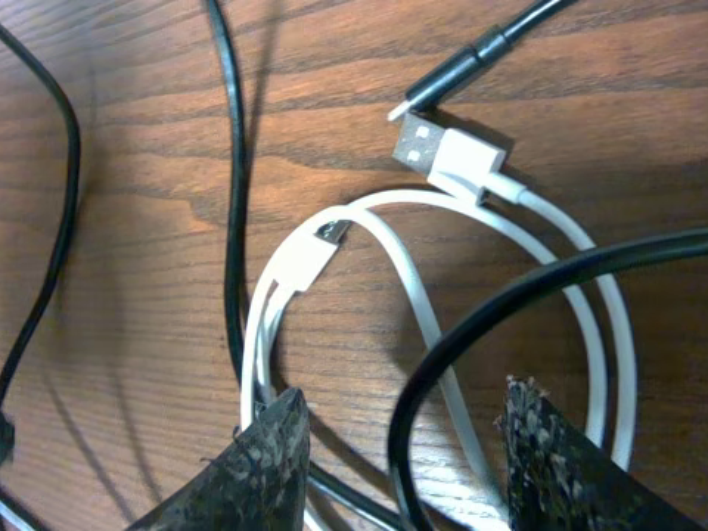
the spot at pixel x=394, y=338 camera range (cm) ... 12.0
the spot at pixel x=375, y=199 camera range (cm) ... 12.2
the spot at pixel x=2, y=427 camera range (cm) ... 15.1
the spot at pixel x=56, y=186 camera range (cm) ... 21.2
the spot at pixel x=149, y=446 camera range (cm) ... 17.1
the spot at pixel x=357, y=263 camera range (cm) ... 12.7
